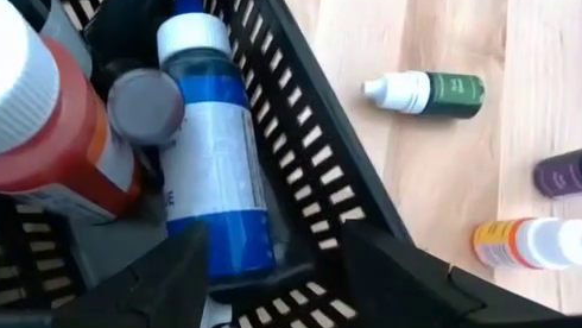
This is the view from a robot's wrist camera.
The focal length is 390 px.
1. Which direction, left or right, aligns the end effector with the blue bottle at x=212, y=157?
Left.
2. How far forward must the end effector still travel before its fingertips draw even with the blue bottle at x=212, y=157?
Around 18 mm.
